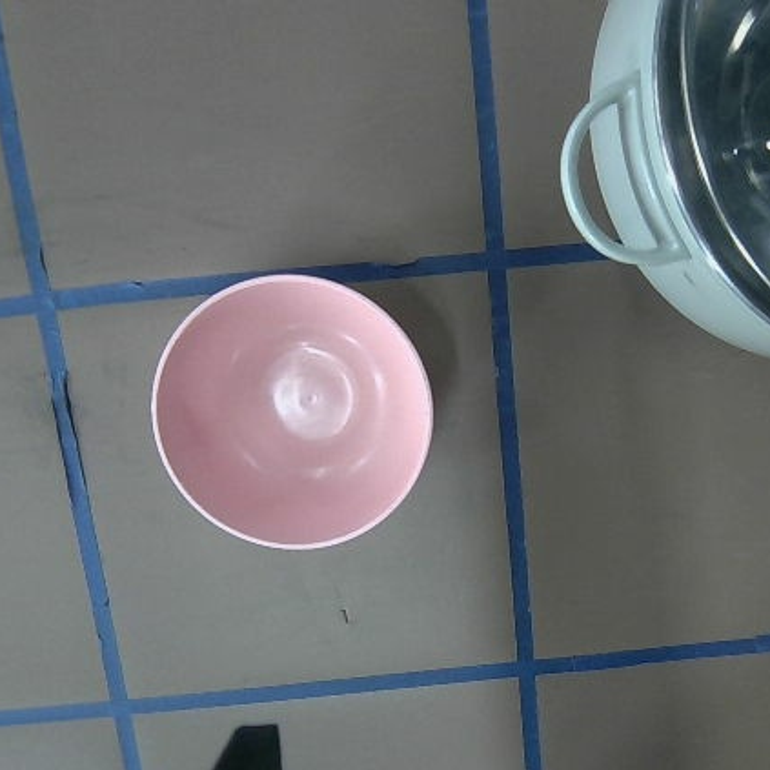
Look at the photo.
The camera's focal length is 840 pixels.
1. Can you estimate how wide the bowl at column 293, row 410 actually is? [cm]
Roughly 13.3 cm
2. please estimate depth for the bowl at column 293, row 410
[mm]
Roughly 451 mm
